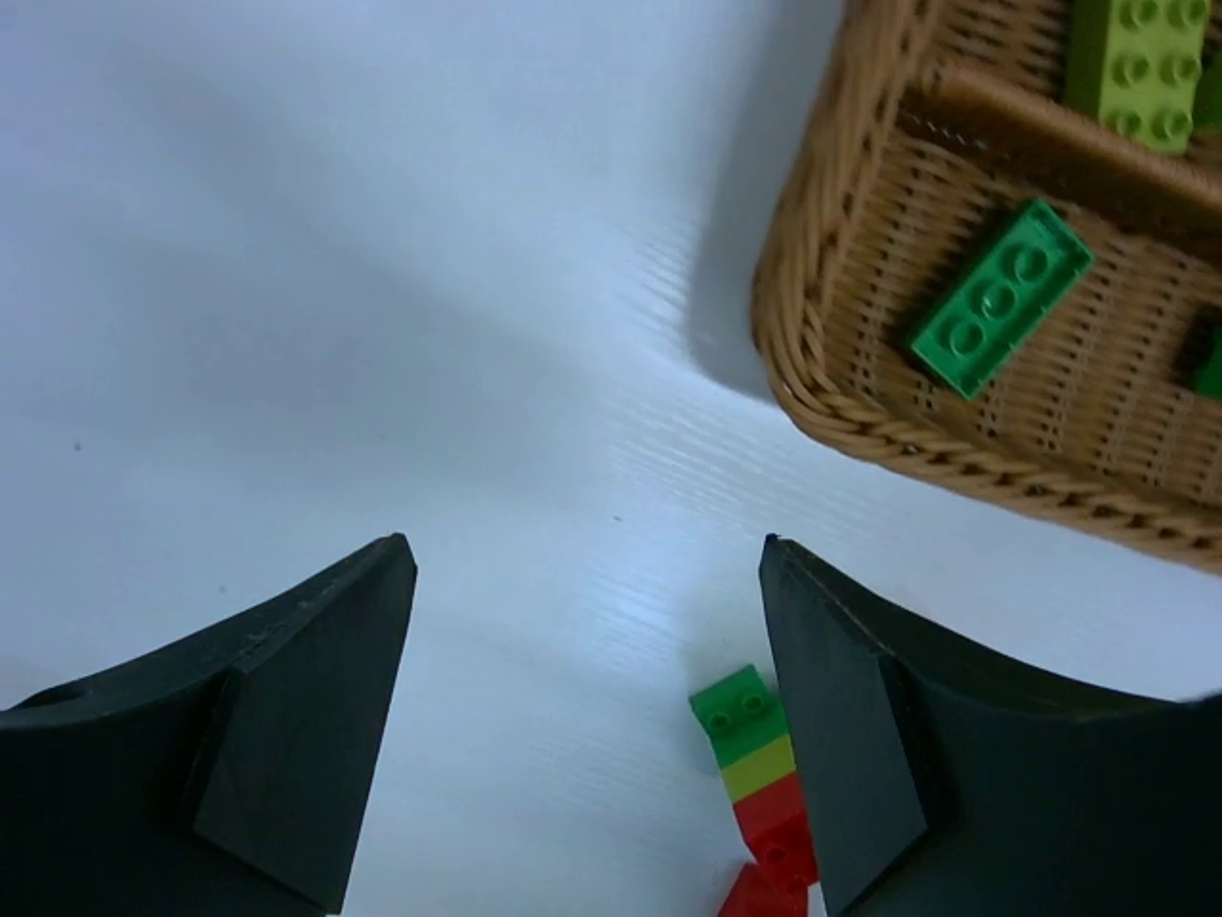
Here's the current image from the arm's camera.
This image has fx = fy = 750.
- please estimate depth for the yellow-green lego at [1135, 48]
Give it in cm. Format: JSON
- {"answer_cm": 23.2}
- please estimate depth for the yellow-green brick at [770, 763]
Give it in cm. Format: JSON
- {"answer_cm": 28.4}
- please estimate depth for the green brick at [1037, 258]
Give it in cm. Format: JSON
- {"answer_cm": 25.7}
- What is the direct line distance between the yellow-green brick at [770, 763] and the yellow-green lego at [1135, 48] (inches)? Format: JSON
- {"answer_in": 10.6}
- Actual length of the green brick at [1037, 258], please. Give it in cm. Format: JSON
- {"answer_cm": 6.5}
